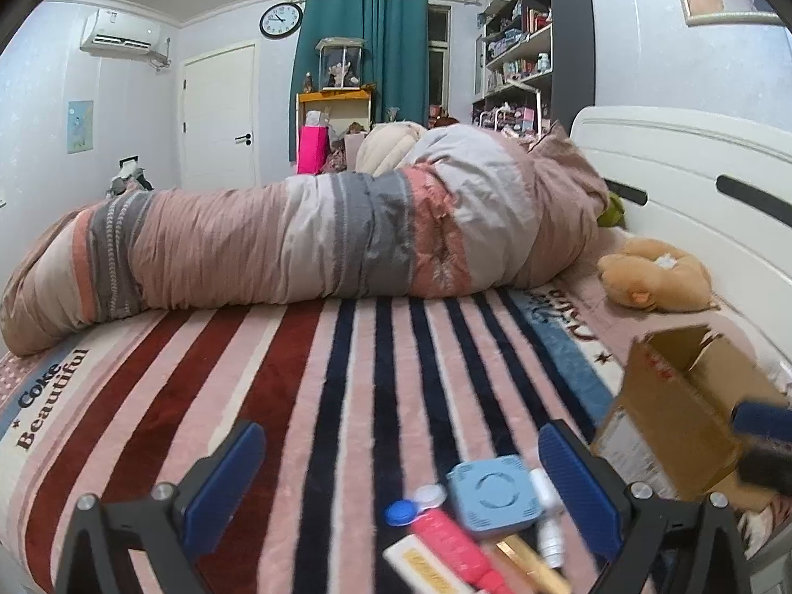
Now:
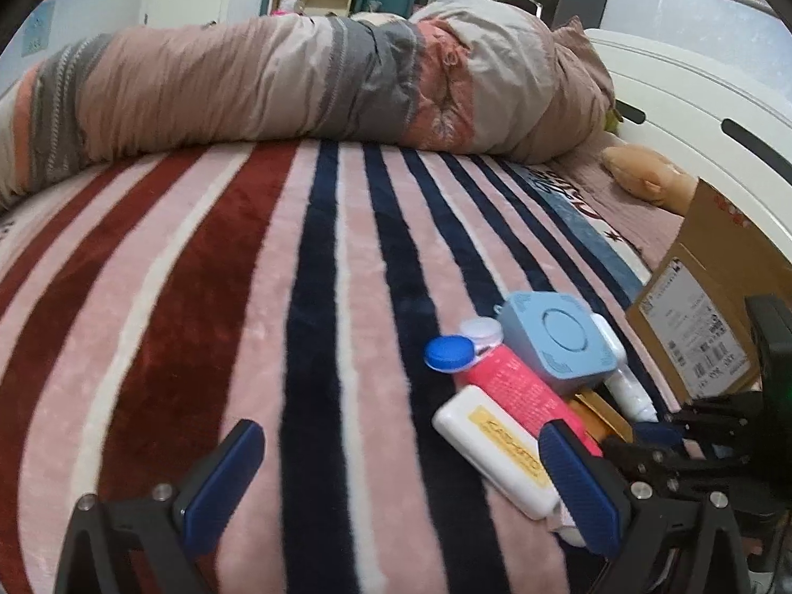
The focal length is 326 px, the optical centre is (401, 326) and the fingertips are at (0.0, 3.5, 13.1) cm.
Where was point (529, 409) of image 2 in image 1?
[446, 551]
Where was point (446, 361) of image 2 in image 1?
[395, 519]
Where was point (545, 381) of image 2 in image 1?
[465, 532]
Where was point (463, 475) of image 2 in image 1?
[398, 586]
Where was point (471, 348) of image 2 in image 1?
[413, 511]
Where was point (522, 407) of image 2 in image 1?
[441, 550]
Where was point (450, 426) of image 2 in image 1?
[391, 559]
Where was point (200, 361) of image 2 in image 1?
[249, 509]
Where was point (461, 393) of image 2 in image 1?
[404, 538]
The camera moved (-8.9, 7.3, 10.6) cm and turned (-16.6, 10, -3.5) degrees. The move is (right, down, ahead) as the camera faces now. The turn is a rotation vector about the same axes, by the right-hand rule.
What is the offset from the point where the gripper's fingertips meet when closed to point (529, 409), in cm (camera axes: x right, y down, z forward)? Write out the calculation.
In image 1: (446, 551)
Lens distortion: large, but it mostly cancels out here
With the camera's turn undone = (446, 551) rotated by (16.6, -10, 3.5) degrees = (377, 432)
Parallax in x = 377 − 529 = -152 px
Pixels from centre = 377 − 401 = -24 px
Depth = (focal length × move right − pixels from centre × move ahead) / parallax = (326 × (-8.9) − (-24) × 10.6) / (-152) = (-2901.4 − (-254.4)) / (-152) = -2647 / (-152) = 17.4 cm
Right of the camera ≈ 7.4 cm
Down from the camera ≈ 4.8 cm
From the fingertips = (right, down, depth) − fingertips = (7.4, 4.8, 17.4) − (0.0, 3.5, 13.1) = (7.4, 1.3, 4.3) cm
Would closing now pinch that exact spot? no
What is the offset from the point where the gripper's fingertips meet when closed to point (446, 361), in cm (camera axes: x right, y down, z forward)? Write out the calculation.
In image 1: (395, 519)
Lens distortion: large, but it mostly cancels out here
With the camera's turn undone = (395, 519) rotated by (16.6, -10, 3.5) degrees = (333, 408)
Parallax in x = 333 − 446 = -113 px
Pixels from centre = 333 − 401 = -68 px
Depth = (focal length × move right − pixels from centre × move ahead) / parallax = (326 × (-8.9) − (-68) × 10.6) / (-113) = (-2901.4 − (-720.8)) / (-113) = -2180.6 / (-113) = 19.3 cm
Right of the camera = (x − centre x) × depth / focal length = (446 − 401) × 19.3 / 326 = 2.7 cm
Down from the camera = (y − centre y) × depth / focal length = (361 − 326) × 19.3 / 326 = 2.1 cm
From the fingertips = (right, down, depth) − fingertips = (2.7, 2.1, 19.3) − (0.0, 3.5, 13.1) = (2.7, -1.4, 6.2) cm
Would closing now pinch that exact spot? no
